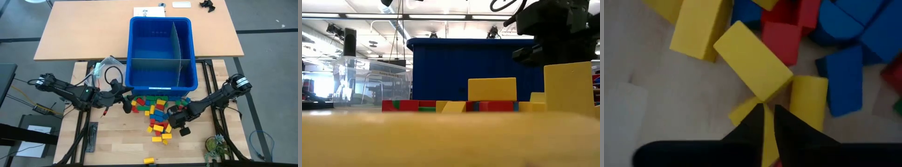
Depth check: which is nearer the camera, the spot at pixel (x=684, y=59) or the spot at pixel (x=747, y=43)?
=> spot at pixel (x=747, y=43)
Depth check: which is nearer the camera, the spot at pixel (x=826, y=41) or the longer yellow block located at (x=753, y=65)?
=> longer yellow block located at (x=753, y=65)
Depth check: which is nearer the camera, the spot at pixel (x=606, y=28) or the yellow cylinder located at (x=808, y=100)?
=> yellow cylinder located at (x=808, y=100)
